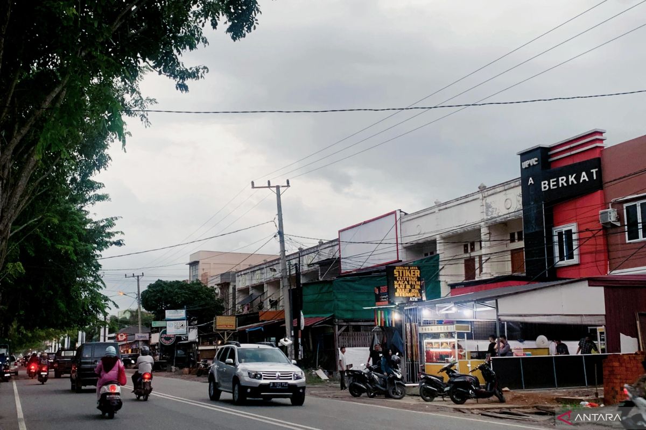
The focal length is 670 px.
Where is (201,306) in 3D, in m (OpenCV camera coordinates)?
(-11.71, 8.77, 64.50)

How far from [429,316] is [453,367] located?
3238 millimetres

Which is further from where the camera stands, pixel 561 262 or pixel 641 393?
pixel 561 262

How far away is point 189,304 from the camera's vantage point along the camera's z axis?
6469 centimetres

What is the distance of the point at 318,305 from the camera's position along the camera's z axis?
38.3 metres

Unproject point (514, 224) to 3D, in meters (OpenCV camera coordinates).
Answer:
(9.25, 0.48, 32.44)

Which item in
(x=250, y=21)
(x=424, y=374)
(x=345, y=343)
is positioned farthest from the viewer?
(x=345, y=343)

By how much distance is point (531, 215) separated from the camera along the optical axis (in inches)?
1182

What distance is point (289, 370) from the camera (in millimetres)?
17969

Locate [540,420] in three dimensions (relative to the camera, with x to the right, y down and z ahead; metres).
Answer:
(4.73, 4.47, 14.58)

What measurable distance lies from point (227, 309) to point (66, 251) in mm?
28875

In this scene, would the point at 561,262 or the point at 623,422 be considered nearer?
the point at 623,422

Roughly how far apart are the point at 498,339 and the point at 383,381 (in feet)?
12.6

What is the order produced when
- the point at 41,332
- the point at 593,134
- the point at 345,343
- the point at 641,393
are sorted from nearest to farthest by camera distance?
the point at 641,393 → the point at 593,134 → the point at 345,343 → the point at 41,332

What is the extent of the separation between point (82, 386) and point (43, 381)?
30.5 ft

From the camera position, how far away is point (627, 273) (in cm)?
2564

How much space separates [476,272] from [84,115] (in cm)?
2427

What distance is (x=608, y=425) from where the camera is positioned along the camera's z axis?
1347cm

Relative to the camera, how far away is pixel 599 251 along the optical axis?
27.0m

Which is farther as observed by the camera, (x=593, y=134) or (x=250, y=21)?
(x=593, y=134)

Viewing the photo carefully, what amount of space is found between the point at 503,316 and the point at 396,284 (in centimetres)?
510

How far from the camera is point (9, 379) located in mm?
44031

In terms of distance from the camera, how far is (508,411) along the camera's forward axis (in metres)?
16.3
